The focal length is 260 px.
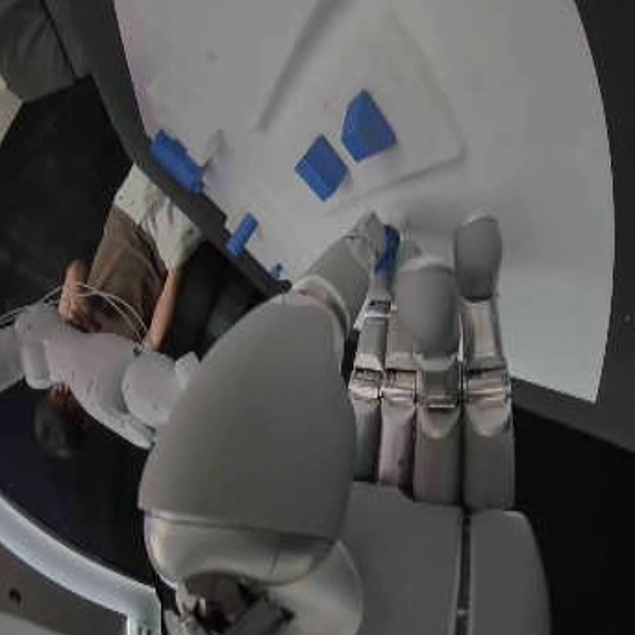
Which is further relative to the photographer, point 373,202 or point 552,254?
point 373,202

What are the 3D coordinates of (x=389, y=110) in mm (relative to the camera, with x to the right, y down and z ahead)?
(27, -63, 82)

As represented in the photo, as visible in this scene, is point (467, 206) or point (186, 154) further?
point (186, 154)

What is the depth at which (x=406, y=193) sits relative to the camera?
4.79 inches

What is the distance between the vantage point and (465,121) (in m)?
0.073

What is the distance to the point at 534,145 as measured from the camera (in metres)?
0.060

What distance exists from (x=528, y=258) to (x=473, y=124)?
0.197 feet

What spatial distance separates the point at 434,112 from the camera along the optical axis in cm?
7.2

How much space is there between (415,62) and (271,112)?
0.306ft

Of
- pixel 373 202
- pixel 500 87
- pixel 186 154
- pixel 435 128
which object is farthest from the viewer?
pixel 186 154

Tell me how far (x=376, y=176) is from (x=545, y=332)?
0.413 feet

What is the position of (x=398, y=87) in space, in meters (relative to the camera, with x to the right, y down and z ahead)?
(0.028, -0.065, 0.073)

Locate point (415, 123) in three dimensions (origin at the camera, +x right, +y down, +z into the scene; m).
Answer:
(0.036, -0.059, 0.080)

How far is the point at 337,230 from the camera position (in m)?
0.192

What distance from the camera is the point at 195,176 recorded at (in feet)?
0.773

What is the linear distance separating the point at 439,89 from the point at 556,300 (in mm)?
103

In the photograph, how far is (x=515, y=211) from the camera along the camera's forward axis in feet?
0.276

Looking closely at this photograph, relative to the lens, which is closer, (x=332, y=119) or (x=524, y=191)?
(x=524, y=191)

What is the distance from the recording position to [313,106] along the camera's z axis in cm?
10.3

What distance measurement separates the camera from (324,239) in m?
0.215

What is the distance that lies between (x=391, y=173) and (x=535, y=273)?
8.3 centimetres

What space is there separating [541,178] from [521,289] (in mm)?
61

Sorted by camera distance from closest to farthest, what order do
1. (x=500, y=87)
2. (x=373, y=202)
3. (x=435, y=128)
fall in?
(x=500, y=87), (x=435, y=128), (x=373, y=202)
